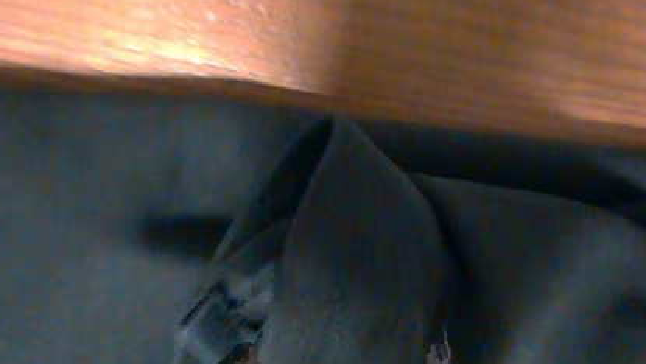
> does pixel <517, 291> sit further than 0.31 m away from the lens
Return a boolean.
False
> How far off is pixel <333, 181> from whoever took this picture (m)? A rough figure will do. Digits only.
0.13
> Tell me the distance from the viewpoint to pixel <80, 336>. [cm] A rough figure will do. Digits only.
15
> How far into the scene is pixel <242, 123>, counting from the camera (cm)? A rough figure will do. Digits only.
14
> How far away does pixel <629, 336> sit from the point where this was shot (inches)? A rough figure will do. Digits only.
5
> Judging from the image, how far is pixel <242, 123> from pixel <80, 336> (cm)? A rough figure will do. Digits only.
8
